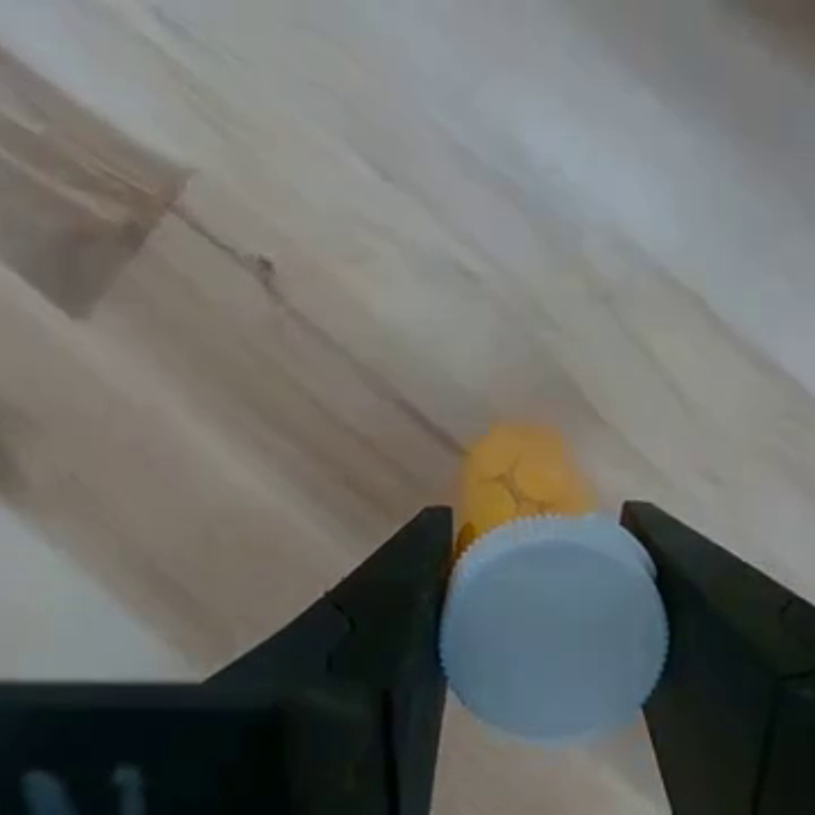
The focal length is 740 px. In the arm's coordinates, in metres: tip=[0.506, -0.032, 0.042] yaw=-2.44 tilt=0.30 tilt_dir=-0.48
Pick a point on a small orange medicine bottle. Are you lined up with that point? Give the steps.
Small orange medicine bottle: at (517, 481)
Spot straight below the gripper: (533, 535)
Error right in the picture ≈ -0.002 m
Error up in the picture ≈ 0.007 m
Picture right, in the arm's axes = (cos(yaw), sin(yaw)) = (cos(-2.44), sin(-2.44)) = (-0.764, -0.645)
Picture up, in the arm's axes = (-sin(yaw), cos(yaw)) = (0.645, -0.764)
Move = error right · picture right + error up · picture up = -0.002 · (-0.764, -0.645) + 0.007 · (0.645, -0.764) = (0.006, -0.004) m
Target = tip + move = (0.506, -0.032) + (0.006, -0.004) = (0.512, -0.036) m
Length of the move = √(0.006² + (-0.004)²) = 0.007 m
Lined up (within 0.02 m)? 0.007 < 0.02, so yes
